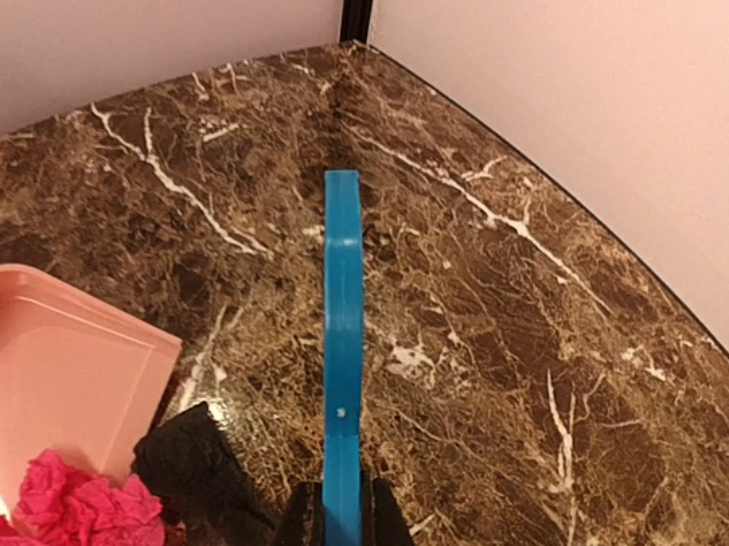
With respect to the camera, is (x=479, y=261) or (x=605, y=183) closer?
(x=479, y=261)

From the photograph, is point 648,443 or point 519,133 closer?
point 648,443

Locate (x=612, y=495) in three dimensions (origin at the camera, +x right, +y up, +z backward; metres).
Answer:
(0.152, -0.135, -0.231)

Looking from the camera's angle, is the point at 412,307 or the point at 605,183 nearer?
the point at 412,307

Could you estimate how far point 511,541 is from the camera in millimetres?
211

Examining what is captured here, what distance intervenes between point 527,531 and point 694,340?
230mm

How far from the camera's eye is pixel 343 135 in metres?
0.41

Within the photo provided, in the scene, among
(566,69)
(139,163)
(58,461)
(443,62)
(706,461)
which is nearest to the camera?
(58,461)

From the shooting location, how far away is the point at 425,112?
1.507ft

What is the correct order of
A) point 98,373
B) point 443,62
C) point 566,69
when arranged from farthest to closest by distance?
point 443,62, point 566,69, point 98,373

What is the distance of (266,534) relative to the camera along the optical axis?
0.649 ft

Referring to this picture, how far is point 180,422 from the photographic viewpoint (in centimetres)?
21.7

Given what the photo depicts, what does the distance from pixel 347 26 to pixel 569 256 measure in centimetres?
43.7

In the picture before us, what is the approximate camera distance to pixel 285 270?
0.30 metres

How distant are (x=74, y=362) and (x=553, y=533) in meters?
0.29

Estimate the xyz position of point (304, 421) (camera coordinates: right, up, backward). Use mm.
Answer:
(-32, -81, -240)

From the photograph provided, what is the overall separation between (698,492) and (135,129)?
54.6 centimetres

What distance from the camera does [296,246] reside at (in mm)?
318

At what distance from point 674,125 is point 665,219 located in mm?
85

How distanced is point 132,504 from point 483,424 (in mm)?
194

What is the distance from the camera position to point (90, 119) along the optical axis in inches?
15.17

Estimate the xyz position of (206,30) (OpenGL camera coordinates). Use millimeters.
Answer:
(-183, 286, -468)

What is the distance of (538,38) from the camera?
15.31 inches
